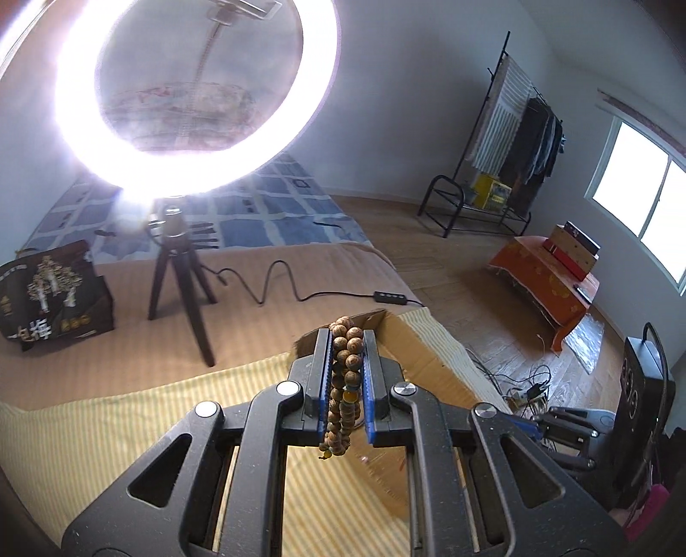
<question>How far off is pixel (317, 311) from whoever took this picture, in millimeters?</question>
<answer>442 millimeters</answer>
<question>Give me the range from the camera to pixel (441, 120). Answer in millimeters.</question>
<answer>1757 millimeters</answer>
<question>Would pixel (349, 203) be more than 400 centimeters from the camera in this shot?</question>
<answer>No</answer>
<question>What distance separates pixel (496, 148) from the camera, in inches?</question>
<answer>64.6 inches</answer>
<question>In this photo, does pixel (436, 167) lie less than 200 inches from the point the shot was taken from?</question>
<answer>Yes</answer>
